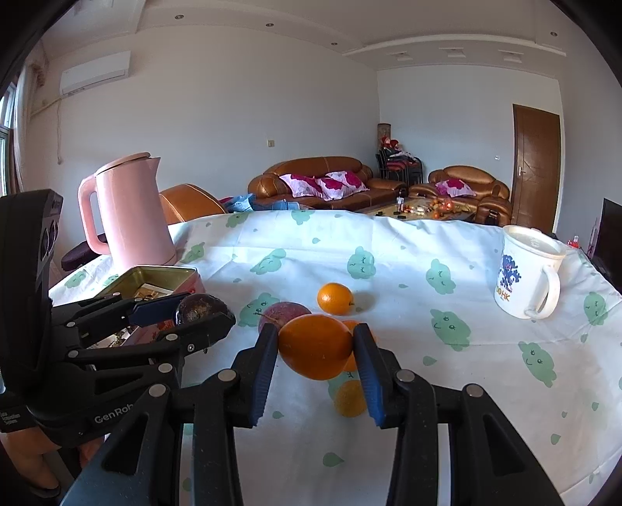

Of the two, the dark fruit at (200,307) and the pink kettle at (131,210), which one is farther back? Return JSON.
{"value": "pink kettle"}
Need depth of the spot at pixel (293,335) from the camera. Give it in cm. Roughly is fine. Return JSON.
{"value_cm": 11}
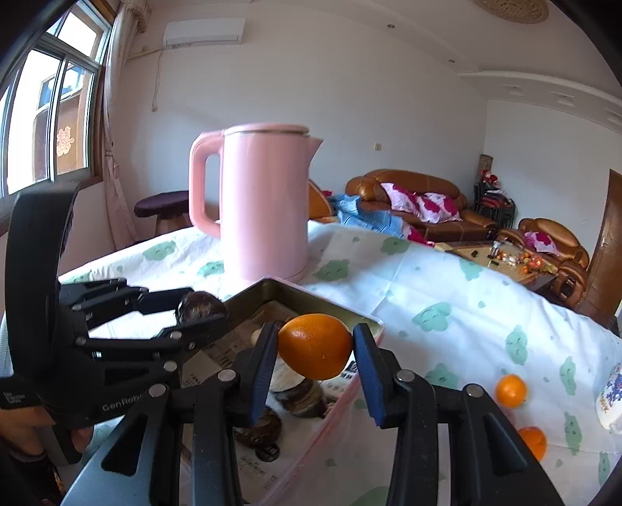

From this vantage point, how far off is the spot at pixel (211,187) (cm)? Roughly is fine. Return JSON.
{"value_cm": 196}
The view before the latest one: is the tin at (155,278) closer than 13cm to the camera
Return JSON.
{"value": false}
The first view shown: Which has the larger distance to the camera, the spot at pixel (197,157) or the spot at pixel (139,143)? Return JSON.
{"value": "spot at pixel (197,157)"}
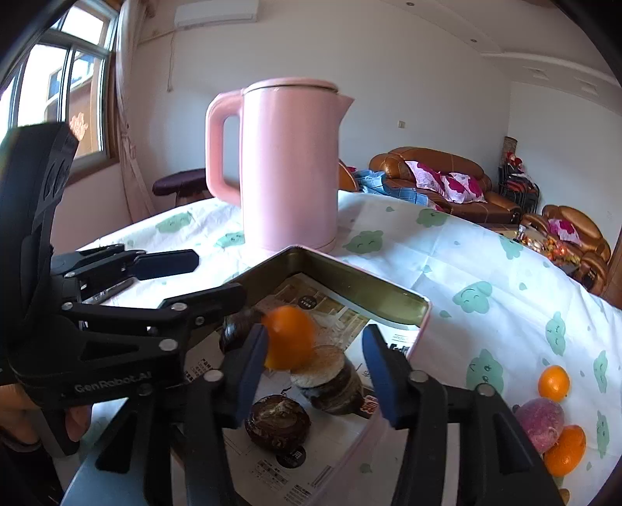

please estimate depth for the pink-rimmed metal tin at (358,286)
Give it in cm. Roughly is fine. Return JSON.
{"value_cm": 22}
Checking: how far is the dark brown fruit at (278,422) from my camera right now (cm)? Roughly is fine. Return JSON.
{"value_cm": 12}
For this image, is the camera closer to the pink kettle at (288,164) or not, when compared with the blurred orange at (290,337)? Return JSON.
{"value": false}
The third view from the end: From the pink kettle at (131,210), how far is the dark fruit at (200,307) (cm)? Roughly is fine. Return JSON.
{"value_cm": 31}
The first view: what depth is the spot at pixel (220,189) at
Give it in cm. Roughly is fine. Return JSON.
{"value_cm": 244}
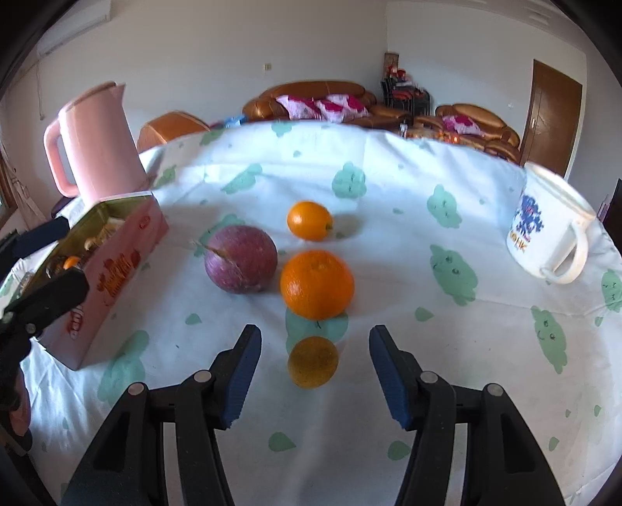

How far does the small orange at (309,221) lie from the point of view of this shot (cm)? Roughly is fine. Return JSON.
{"value_cm": 20}
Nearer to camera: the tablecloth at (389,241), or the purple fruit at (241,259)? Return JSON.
{"value": "purple fruit"}
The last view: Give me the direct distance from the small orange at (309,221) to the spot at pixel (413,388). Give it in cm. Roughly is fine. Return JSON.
{"value_cm": 16}
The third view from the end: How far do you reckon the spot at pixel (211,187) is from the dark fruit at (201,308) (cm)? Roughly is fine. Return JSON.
{"value_cm": 213}
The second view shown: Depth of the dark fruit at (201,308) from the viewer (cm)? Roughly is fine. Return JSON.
{"value_cm": 16}
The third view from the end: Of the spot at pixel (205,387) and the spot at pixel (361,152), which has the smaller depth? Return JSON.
{"value": "spot at pixel (205,387)"}
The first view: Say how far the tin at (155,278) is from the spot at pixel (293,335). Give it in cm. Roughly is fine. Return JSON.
{"value_cm": 31}
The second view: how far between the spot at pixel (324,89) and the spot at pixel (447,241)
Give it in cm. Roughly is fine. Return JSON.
{"value_cm": 210}
